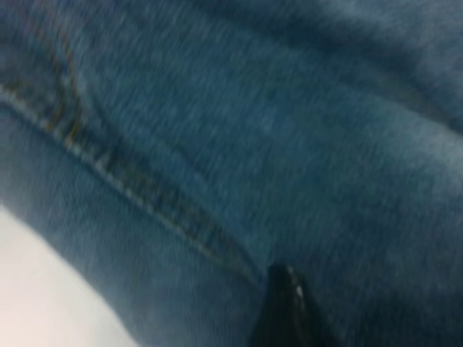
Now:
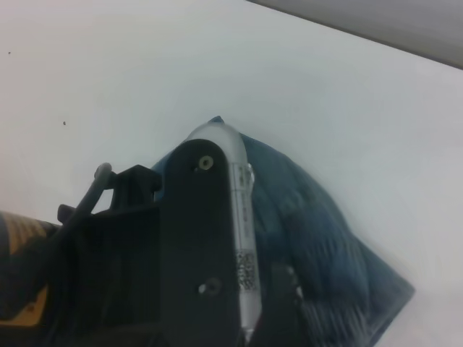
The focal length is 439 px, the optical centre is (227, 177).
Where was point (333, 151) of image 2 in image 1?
out of view
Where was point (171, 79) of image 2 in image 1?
out of view
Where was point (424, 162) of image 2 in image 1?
out of view
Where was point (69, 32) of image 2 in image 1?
out of view
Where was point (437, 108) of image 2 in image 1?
out of view
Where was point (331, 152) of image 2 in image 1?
out of view
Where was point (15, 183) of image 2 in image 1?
out of view
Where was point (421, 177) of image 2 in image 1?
out of view
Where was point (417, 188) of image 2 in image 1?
out of view
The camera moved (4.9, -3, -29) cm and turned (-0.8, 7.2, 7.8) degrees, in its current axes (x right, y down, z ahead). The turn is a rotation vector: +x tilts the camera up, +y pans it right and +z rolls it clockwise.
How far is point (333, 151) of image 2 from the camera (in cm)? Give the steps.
Same point in image 1: out of view, so can't triangulate
Estimated depth ≈ 43.5 cm
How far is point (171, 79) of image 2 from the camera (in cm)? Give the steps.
Same point in image 1: out of view, so can't triangulate
Estimated depth ≈ 50.3 cm
